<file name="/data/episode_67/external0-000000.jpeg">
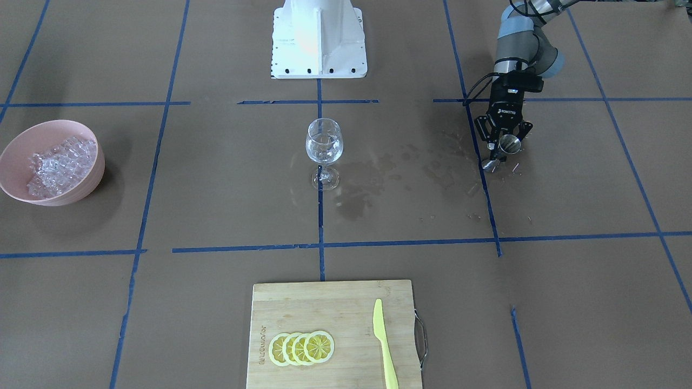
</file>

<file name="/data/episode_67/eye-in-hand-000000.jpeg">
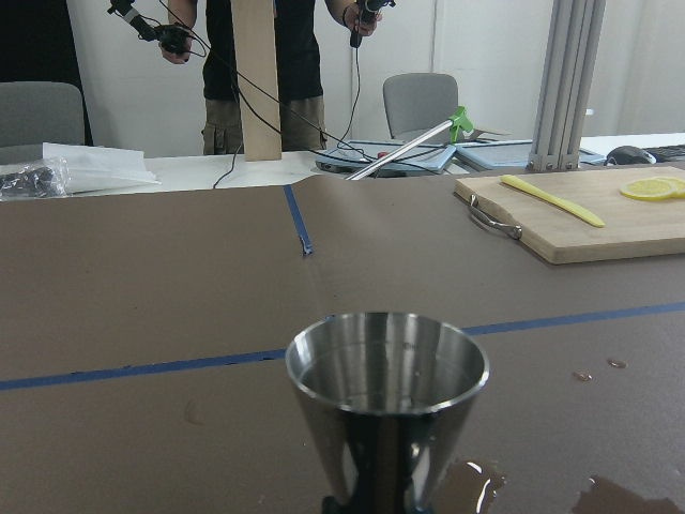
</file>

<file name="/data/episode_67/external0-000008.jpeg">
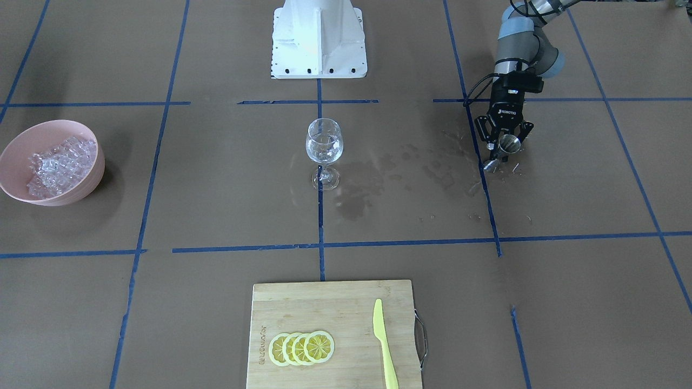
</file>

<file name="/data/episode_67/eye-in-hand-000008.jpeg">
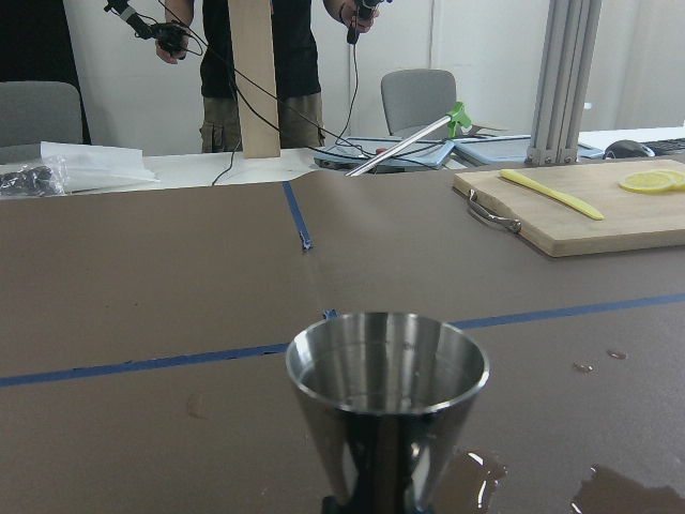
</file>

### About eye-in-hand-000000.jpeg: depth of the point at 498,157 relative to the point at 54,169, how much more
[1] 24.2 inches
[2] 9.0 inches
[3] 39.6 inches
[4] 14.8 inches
[2]

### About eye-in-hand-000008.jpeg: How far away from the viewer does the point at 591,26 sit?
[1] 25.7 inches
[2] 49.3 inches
[1]

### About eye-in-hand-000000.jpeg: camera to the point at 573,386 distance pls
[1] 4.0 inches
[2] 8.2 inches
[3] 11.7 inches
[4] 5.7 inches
[3]

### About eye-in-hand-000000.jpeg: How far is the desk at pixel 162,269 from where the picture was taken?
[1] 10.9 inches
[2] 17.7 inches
[2]

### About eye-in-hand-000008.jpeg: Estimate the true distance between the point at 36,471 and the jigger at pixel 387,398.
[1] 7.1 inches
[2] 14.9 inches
[1]

